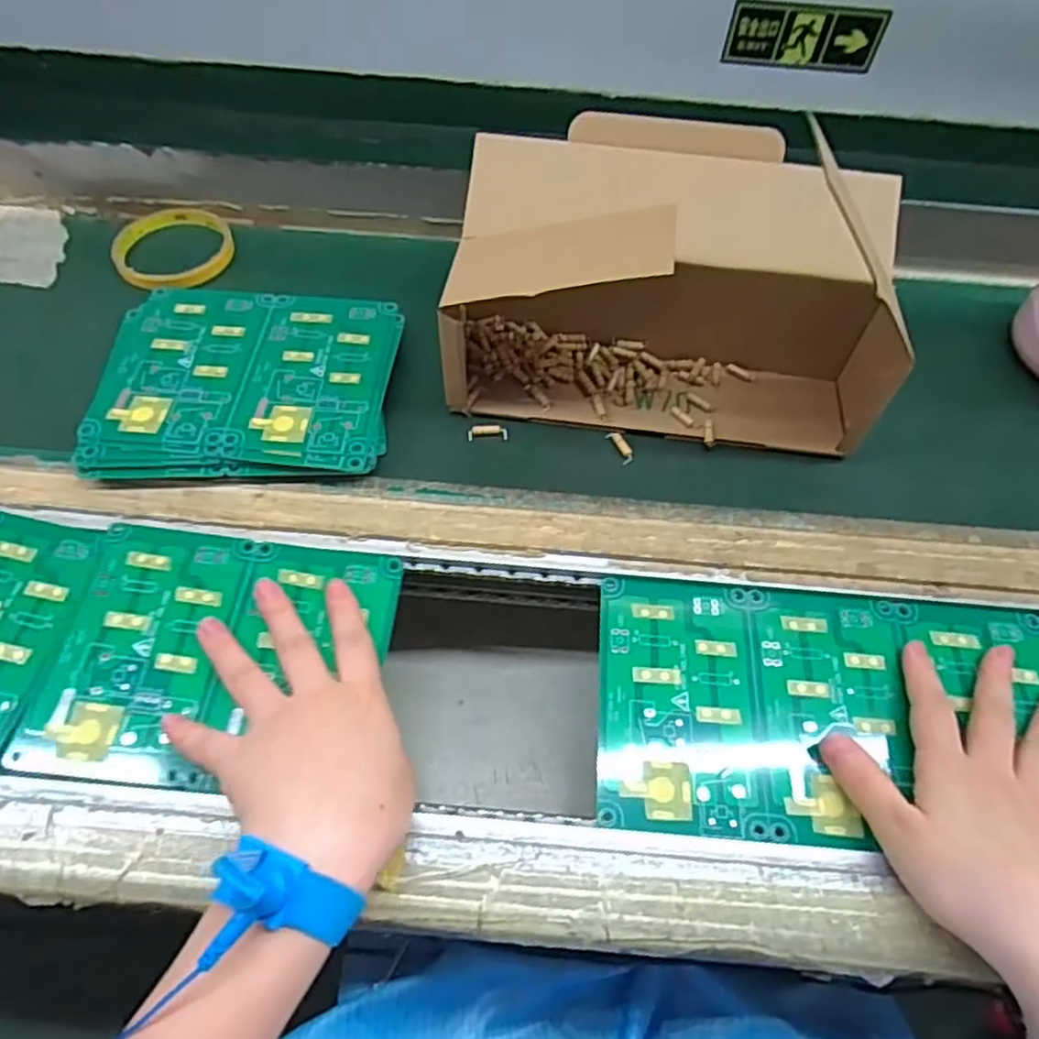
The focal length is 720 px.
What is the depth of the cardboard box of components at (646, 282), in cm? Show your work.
Edge pixels: (438, 306), (901, 309)
Physical size ~ 28.8 cm
Apparent size = sqrt((901 - 438)**2 + (309 - 306)**2) = 463 px
Distance from the camera = focal length * physical size / apparent size = 720 * 28.8 / 463 = 44.8 cm
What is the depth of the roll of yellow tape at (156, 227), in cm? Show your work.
Edge pixels: (109, 253), (234, 244)
Physical size ~ 9.4 cm
Apparent size = sqrt((234 - 109)**2 + (253 - 244)**2) = 125 px
Distance from the camera = focal length * physical size / apparent size = 720 * 9.4 / 125 = 54.1 cm
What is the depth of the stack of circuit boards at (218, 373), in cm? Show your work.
Edge pixels: (97, 383), (389, 383)
Physical size ~ 18.7 cm
Apparent size = 389 - 97 = 292 px
Distance from the camera = focal length * physical size / apparent size = 720 * 18.7 / 292 = 46.1 cm
